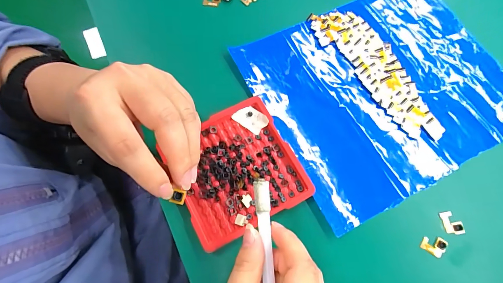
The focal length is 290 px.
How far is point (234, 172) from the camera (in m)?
0.24
